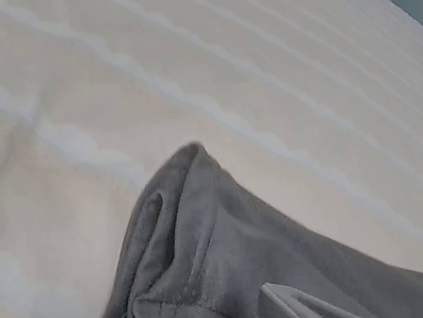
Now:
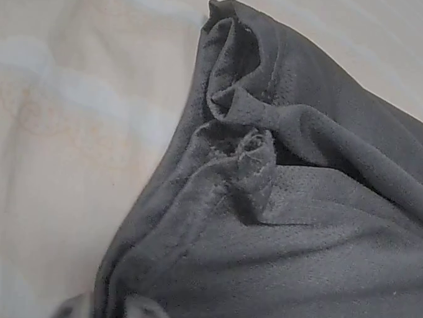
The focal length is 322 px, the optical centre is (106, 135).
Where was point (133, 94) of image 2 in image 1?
[42, 276]
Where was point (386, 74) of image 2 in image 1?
[354, 197]
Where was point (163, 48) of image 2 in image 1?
[86, 215]
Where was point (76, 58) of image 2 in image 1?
out of view
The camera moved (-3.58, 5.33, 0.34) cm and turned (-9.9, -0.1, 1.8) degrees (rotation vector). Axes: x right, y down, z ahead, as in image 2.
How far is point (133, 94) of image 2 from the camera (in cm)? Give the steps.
Same point in image 1: (42, 276)
Lens distortion: too large to triangulate
Depth by eye ~ 13.1 cm
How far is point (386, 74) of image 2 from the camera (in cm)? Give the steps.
Same point in image 1: (354, 197)
Lens distortion: too large to triangulate
Depth by eye ~ 20.5 cm
